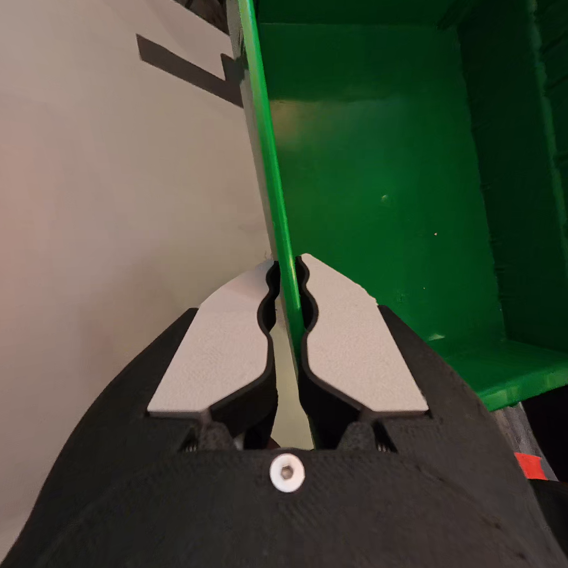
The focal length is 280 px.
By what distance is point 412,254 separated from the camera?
20.6cm

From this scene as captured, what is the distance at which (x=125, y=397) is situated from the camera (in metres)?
0.07

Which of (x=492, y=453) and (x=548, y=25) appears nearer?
(x=492, y=453)

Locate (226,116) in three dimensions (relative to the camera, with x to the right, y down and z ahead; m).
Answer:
(-0.085, -0.255, 0.417)

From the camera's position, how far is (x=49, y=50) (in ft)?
0.94

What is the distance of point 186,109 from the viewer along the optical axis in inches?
14.63

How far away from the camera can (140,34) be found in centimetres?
37.3

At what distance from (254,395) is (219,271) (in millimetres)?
252

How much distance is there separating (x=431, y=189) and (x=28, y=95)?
367 millimetres

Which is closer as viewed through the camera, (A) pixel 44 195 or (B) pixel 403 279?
(B) pixel 403 279

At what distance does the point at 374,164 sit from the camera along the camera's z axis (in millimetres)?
197

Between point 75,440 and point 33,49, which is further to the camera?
point 33,49

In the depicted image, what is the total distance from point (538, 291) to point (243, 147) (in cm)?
38.7

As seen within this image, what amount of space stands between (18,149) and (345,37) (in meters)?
0.28

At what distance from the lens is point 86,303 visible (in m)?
0.23

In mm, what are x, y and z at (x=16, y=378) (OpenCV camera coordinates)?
(-176, 62, 187)

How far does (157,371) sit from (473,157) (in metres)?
0.26

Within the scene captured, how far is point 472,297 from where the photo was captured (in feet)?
0.71

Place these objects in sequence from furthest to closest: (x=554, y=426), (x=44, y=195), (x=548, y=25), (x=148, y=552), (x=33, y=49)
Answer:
1. (x=554, y=426)
2. (x=33, y=49)
3. (x=44, y=195)
4. (x=548, y=25)
5. (x=148, y=552)

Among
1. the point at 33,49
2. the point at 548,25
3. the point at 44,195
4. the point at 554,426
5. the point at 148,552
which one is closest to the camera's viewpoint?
the point at 148,552

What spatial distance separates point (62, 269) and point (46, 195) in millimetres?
69

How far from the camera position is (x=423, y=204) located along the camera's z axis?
206 millimetres

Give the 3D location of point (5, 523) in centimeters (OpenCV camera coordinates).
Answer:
(-15.8, 13.7, 16.3)
